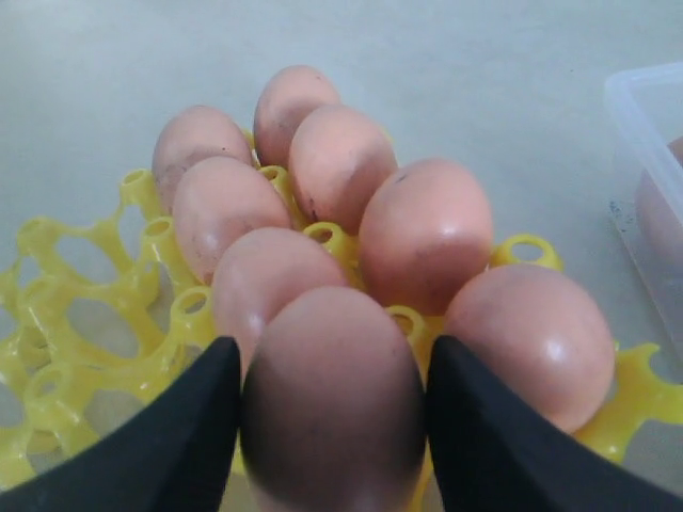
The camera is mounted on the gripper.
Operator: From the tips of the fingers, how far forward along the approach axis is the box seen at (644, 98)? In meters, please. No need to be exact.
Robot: The box lies ahead of the gripper tips, along the gripper axis, by 0.12 m.
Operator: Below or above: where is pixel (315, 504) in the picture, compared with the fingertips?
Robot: In the picture, pixel (315, 504) is below the fingertips.
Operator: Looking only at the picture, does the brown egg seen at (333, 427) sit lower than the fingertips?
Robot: Yes.
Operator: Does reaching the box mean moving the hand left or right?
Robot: To grasp the box, the jaws have to slide right.
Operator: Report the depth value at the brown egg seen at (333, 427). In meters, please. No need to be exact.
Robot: Measured from the camera, the brown egg seen at (333, 427) is 0.10 m away.
